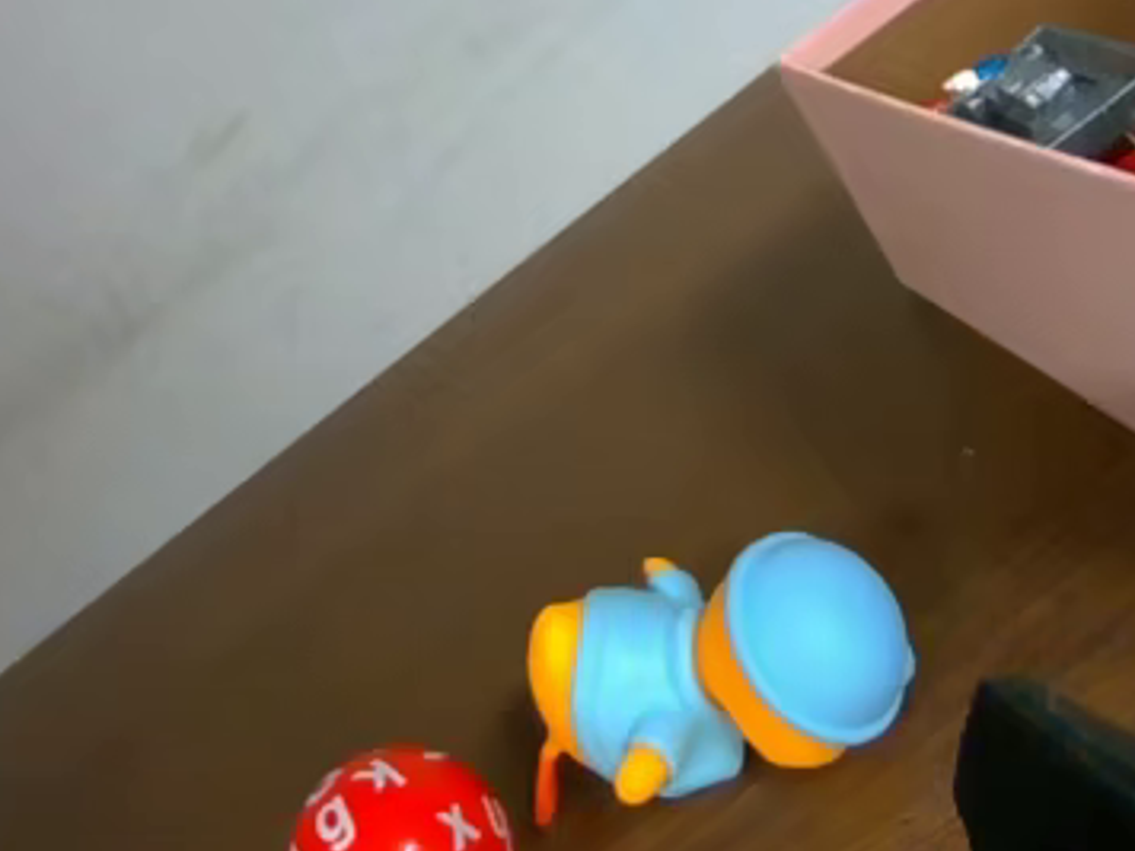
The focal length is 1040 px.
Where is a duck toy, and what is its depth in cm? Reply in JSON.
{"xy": [734, 670], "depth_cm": 25.9}
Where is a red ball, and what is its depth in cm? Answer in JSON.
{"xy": [406, 849], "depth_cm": 26.4}
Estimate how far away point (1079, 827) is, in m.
0.078
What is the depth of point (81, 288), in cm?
59.8
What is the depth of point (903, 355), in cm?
36.3
